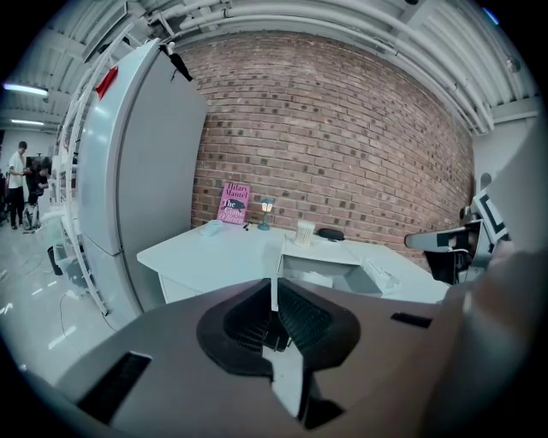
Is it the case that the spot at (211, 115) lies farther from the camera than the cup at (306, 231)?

Yes

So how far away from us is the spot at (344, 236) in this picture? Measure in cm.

Roughly 81.2 cm

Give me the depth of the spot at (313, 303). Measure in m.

Roughly 0.065 m

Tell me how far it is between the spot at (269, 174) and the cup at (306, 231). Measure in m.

Roughly 0.509 m

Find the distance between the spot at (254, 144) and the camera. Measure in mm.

Roughly 739 mm

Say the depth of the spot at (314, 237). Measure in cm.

Roughly 75.7 cm

